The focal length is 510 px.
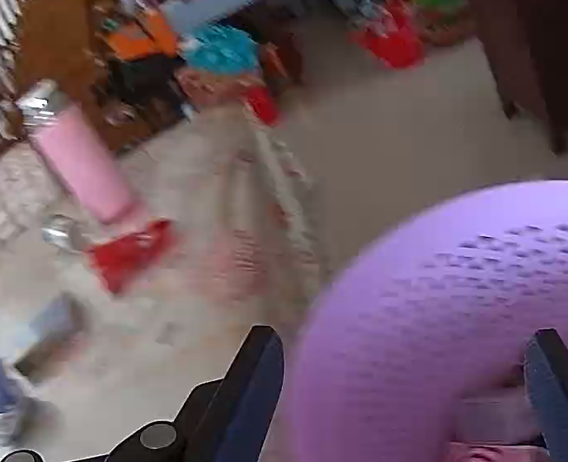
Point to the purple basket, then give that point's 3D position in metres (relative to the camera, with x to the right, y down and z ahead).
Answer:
[378,337], at (0.053, 0.061, 0.282)

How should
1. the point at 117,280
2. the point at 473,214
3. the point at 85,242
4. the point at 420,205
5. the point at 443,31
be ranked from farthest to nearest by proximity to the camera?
the point at 443,31, the point at 420,205, the point at 85,242, the point at 117,280, the point at 473,214

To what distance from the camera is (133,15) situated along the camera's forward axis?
9.217 feet

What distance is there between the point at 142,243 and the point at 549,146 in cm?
143.9

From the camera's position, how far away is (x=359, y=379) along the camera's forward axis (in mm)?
267

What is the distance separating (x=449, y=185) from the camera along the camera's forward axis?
1607 millimetres

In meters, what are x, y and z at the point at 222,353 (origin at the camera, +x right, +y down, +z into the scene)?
(-0.041, 0.077, 0.316)

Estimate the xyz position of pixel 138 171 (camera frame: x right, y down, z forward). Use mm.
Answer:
(-216, -84, 723)

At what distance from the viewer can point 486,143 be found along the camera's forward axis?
5.494 ft

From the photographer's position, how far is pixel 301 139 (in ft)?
8.13

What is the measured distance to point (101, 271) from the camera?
477mm

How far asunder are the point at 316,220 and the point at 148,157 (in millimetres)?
273

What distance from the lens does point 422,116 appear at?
2050 mm

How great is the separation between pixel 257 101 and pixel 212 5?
2.218 ft

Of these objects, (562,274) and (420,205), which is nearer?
(562,274)

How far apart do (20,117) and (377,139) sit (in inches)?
130.30

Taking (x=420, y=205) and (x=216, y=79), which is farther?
(x=216, y=79)

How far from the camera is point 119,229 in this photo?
584 millimetres
